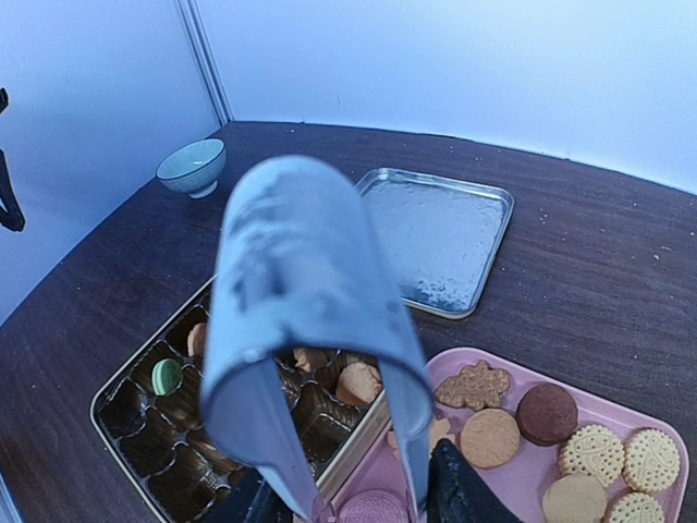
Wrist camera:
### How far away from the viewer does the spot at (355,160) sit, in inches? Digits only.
20.2

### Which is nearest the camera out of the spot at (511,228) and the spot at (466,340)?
spot at (466,340)

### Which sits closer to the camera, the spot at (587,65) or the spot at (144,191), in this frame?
spot at (587,65)

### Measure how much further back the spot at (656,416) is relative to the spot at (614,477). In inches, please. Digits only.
1.1

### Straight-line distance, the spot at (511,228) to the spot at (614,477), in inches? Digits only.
10.4

